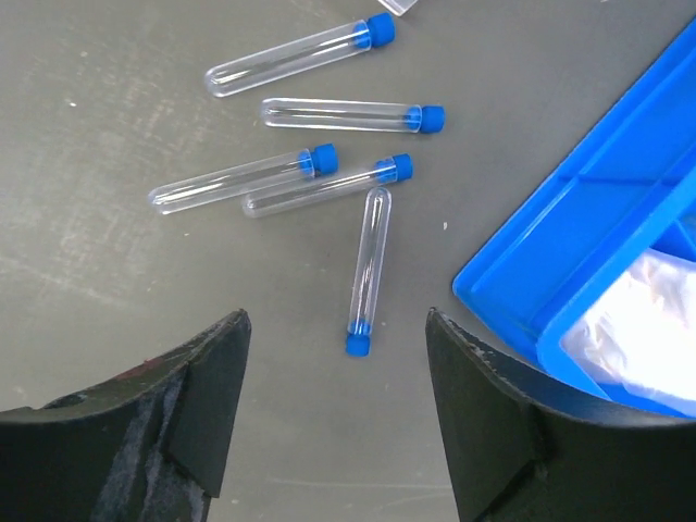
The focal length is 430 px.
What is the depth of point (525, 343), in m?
0.174
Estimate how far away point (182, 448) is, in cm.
8.7
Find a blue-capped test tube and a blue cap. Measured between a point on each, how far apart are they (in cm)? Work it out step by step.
Blue-capped test tube: at (298, 113), depth ≈ 20.0 cm
Blue cap: at (433, 113), depth ≈ 20.6 cm
Gap across the image ≈ 6.5 cm
Depth gap = 20.6 − 20.0 = 0.6 cm
Distance = √(gap across the image² + depth gap²) = √(6.5² + 0.6²) = 6.5 cm
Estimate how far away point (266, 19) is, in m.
0.190
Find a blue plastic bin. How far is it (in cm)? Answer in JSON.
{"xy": [617, 200], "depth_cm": 18.6}
